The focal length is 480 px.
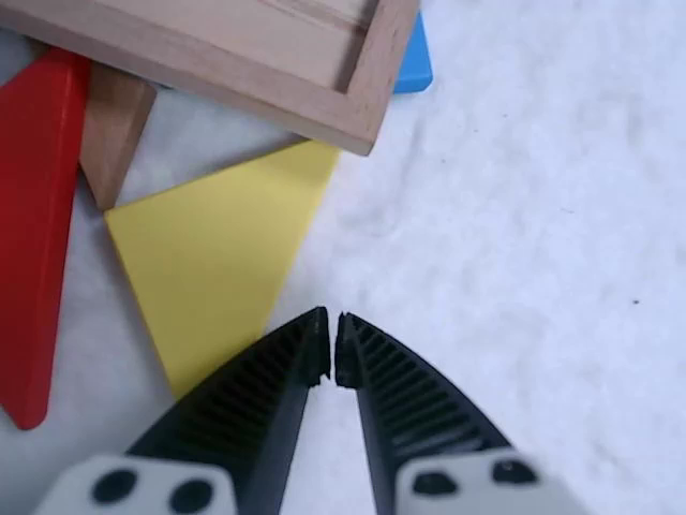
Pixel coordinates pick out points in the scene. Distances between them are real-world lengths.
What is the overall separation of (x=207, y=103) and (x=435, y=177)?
2.59 inches

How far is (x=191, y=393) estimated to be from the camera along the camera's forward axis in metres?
0.097

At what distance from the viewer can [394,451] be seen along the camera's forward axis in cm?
8.4

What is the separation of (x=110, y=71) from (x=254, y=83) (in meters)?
0.040

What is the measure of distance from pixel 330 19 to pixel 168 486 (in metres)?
0.106

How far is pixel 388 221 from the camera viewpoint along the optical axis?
0.135 m

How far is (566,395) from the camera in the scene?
142 mm

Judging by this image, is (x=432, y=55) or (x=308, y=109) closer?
(x=308, y=109)

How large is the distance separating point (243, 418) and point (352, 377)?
0.031 metres

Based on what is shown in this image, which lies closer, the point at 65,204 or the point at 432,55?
the point at 65,204

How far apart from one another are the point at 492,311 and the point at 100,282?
0.106 metres

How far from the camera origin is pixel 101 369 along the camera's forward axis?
0.401 ft

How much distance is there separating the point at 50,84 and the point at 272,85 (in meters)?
0.053

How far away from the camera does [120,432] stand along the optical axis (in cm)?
12.2

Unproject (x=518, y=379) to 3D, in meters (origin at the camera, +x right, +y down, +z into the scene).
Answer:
(0.047, 0.035, 0.140)

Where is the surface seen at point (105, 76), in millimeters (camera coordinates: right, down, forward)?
(-62, -45, 121)

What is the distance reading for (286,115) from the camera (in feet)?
0.371

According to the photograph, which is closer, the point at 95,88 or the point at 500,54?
the point at 95,88

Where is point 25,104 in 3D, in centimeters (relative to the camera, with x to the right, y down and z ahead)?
(-7.8, -3.6, 11.4)

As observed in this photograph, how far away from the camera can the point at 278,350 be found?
0.368ft

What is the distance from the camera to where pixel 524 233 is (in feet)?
0.466
